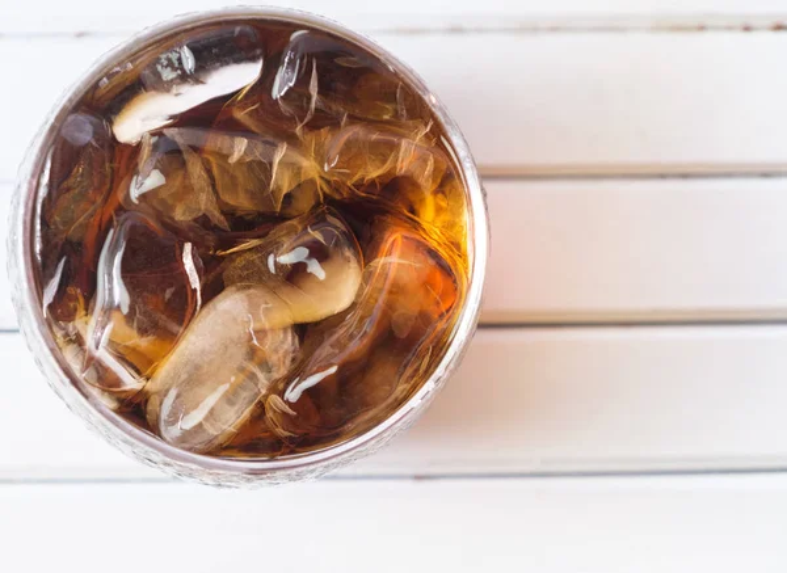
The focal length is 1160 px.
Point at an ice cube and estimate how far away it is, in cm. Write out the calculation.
Pixel: (369, 342)
Edges: (293, 437), (440, 253)
Span in the image = √((440 − 293)² + (437 − 253)²) = 236 px
Real span ≈ 4.2 cm
Distance = focal length × real span / span in the image = 1160 × 4.2 / 236 = 20.6 cm
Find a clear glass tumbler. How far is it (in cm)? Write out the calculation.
Pixel: (146, 439)
Edges: (12, 274), (480, 298)
Span in the image = √((480 − 12)² + (298 − 274)²) = 469 px
Real span ≈ 8.2 cm
Distance = focal length × real span / span in the image = 1160 × 8.2 / 469 = 20.3 cm
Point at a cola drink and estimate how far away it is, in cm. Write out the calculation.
Pixel: (252, 239)
Edges: (130, 58), (378, 420)
Span in the image = √((378 − 130)² + (420 − 58)²) = 439 px
Real span ≈ 7.9 cm
Distance = focal length × real span / span in the image = 1160 × 7.9 / 439 = 20.9 cm
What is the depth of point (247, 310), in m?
0.20
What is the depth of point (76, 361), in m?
0.20
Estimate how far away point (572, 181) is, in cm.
25.9
